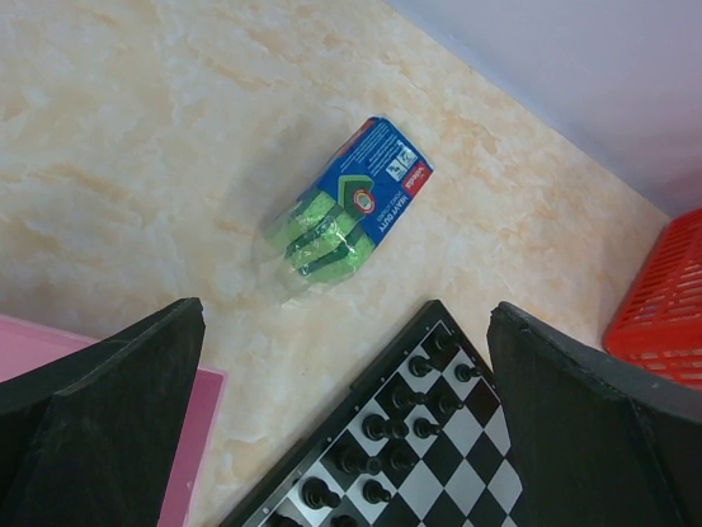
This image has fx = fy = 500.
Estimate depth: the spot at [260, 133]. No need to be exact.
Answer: about 41 centimeters
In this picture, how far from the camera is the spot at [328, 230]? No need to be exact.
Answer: about 34 centimeters
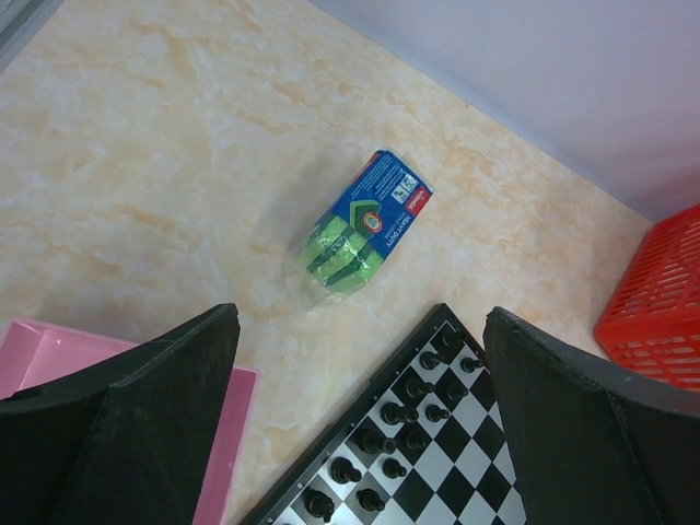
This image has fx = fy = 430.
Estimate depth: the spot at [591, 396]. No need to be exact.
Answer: about 8 centimeters
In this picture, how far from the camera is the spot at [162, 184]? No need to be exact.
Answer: about 37 centimeters
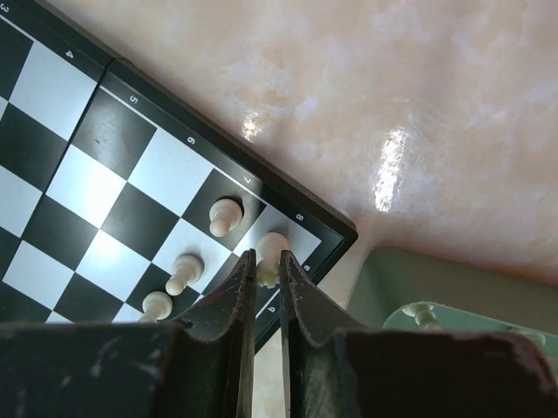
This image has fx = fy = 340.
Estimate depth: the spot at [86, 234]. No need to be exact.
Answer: about 18 centimeters
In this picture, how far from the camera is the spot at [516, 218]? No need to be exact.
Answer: about 18 centimeters
